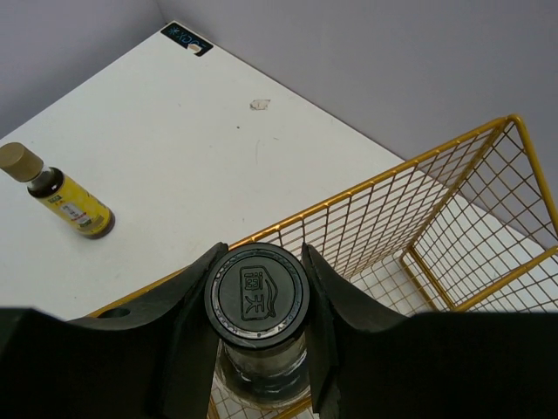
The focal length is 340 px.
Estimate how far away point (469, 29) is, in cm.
28.7
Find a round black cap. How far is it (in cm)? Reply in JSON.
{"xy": [257, 297], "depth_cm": 9.8}
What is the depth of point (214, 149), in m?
0.481
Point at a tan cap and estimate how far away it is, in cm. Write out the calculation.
Position in the image: (21, 162)
Opposite edges: (9, 175), (28, 149)
Span in the image = sqrt((28 - 9)**2 + (175 - 149)**2) = 32 px
True span ~ 2.8 cm
Distance = focal length * true span / span in the image = 340 * 2.8 / 32 = 29.7 cm
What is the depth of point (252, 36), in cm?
50.2
